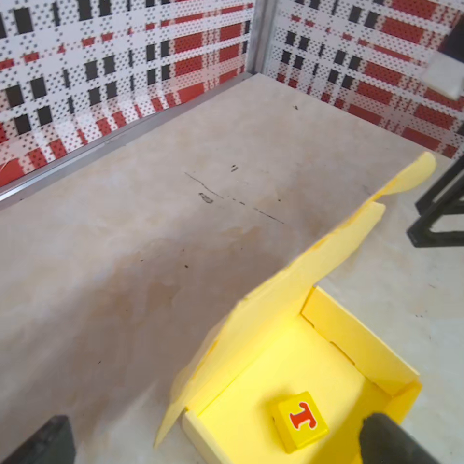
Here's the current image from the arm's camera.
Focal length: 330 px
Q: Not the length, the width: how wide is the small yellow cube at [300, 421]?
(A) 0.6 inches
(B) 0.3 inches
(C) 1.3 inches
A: C
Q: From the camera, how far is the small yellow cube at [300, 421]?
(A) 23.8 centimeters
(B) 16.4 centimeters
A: A
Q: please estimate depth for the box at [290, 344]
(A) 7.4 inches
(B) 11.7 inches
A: B
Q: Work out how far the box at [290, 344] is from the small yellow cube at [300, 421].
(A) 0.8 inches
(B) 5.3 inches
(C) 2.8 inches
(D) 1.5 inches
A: C
